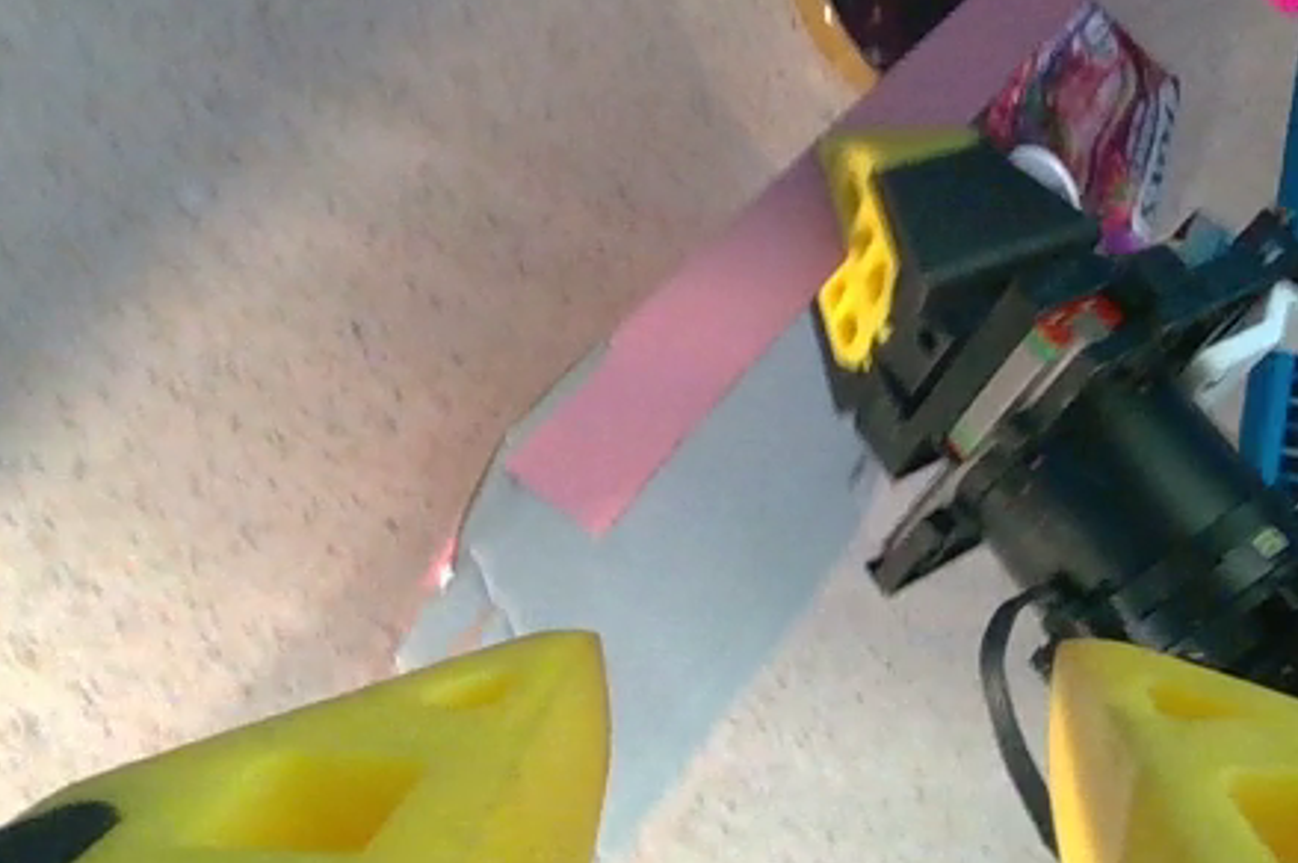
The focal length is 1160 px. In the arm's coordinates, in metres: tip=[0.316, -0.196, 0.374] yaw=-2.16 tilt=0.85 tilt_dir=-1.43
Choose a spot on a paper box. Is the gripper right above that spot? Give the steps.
Paper box: pixel (681, 515)
Going straight down, the gripper lands at: (115, 427)
Gap right in the image ≈ 0.213 m
Gap up in the image ≈ -0.047 m
Image right, in the arm's axes = (cos(yaw), sin(yaw)) = (cos(-2.16), sin(-2.16)) = (-0.556, -0.831)
Image up, in the arm's axes = (-sin(yaw), cos(yaw)) = (0.831, -0.556)
Move = gap right · image right + gap up · image up = 0.213 · (-0.556, -0.831) + (-0.047) · (0.831, -0.556) = (-0.157, -0.151) m
Target = tip + move = (0.316, -0.196) + (-0.157, -0.151) = (0.159, -0.347) m
Distance to move = √((-0.157)² + (-0.151)²) = 0.218 m
Lined up (within 0.02 m)? 0.218 ≥ 0.02, so no
